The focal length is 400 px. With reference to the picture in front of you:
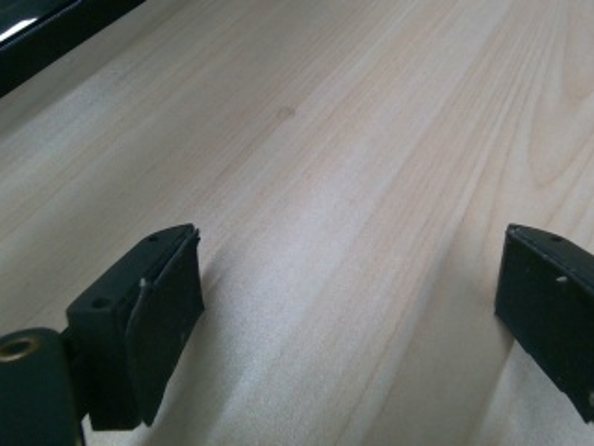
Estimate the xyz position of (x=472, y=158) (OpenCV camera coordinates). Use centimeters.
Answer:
(5.7, -2.1, 13.0)

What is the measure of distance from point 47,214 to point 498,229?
13.3cm

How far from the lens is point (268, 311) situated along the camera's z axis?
0.349ft

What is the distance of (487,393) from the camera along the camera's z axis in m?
0.096

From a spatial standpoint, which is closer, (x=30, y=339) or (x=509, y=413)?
(x=30, y=339)

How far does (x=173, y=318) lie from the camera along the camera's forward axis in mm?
80

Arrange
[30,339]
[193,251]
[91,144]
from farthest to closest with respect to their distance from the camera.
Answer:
[91,144] > [193,251] > [30,339]

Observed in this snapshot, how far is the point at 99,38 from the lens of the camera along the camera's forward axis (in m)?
0.157

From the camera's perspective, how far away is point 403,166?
0.129 metres

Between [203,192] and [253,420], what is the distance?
66 millimetres

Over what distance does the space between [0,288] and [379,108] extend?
0.126m

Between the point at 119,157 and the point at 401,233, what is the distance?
0.300 feet

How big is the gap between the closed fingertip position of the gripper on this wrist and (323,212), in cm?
1.4

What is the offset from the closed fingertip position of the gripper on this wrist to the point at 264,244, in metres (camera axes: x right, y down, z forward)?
(-0.023, -0.001, 0.003)

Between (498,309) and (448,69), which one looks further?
(448,69)

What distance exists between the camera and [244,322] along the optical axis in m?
0.105

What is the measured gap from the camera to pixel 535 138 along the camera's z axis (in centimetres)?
13.4

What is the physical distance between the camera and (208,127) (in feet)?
0.446

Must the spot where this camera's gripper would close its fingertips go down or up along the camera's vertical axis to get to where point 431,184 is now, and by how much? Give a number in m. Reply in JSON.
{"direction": "up", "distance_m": 0.019}

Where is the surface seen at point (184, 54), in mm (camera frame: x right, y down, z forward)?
(-42, -63, 152)

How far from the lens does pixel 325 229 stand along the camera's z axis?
118 millimetres

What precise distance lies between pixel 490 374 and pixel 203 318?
0.243 feet

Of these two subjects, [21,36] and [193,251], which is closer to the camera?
[193,251]

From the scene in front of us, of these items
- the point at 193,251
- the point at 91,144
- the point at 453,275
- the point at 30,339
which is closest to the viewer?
the point at 30,339

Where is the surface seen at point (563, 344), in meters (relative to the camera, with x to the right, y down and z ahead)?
(0.046, 0.021, 0.068)

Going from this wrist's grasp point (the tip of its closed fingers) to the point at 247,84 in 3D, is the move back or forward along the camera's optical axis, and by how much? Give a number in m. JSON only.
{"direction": "forward", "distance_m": 0.032}
